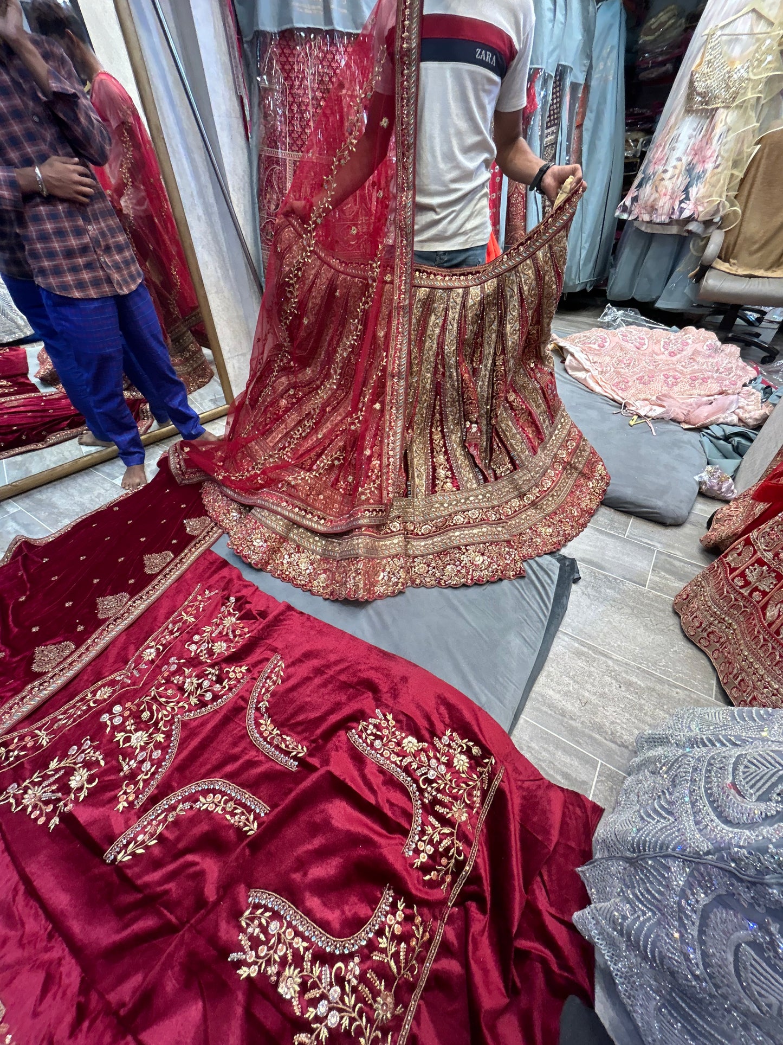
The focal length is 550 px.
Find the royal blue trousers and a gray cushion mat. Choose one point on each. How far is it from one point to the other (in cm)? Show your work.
Royal blue trousers: at (105, 360), depth ≈ 207.9 cm
Gray cushion mat: at (454, 627), depth ≈ 169.4 cm
Difference in the image plane ≈ 158.7 cm
Depth difference = 207.9 − 169.4 = 38.5 cm
Total distance = √(difference in the image plane² + depth difference²) = √(158.7² + 38.5²) = 163.3 cm
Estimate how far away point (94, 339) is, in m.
2.013
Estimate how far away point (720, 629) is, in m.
1.662
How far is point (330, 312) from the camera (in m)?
1.970
